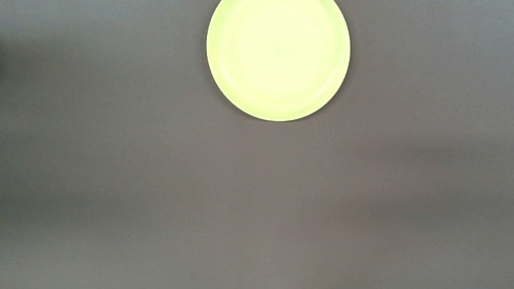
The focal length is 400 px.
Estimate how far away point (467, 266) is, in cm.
65.1
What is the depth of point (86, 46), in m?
0.51
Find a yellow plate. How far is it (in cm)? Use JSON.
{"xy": [277, 33], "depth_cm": 52.0}
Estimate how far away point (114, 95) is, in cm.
53.3
